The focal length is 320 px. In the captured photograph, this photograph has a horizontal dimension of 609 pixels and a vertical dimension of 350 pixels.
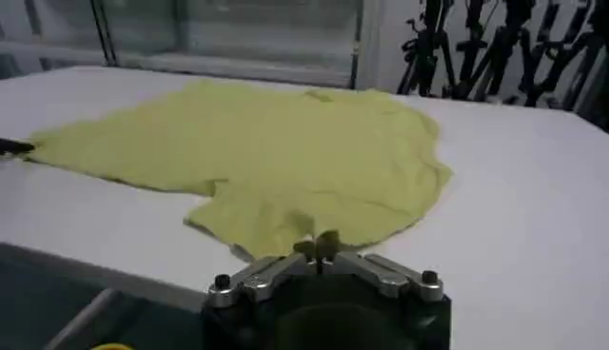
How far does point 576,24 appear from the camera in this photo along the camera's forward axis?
1154 millimetres

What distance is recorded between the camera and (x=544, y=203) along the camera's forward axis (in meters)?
0.34

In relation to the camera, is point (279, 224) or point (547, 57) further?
point (547, 57)

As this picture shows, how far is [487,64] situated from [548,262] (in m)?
1.13

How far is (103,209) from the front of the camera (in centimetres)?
30.4

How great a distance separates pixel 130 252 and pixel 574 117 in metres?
0.76

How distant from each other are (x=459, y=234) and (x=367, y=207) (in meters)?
0.09

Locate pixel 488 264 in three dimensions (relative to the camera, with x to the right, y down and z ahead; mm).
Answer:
(147, 68, 254)

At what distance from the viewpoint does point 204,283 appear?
0.754ft

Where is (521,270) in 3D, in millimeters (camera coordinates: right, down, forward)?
(171, 71, 249)

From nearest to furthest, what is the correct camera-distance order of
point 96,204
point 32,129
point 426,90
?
point 96,204 < point 32,129 < point 426,90

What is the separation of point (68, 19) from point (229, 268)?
6.138ft

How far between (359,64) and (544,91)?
31.98 inches

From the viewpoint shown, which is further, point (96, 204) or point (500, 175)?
point (500, 175)

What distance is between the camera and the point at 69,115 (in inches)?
20.90

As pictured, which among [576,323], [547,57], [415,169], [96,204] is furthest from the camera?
[547,57]

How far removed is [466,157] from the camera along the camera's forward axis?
0.43 meters

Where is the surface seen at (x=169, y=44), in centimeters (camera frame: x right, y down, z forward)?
(-66.3, -65.4, 149.6)

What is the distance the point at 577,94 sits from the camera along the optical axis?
3.408 ft

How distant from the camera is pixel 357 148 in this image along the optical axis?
0.43 metres

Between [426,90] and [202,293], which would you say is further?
[426,90]

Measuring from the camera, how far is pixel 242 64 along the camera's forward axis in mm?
1235

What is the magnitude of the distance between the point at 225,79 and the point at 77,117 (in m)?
0.33
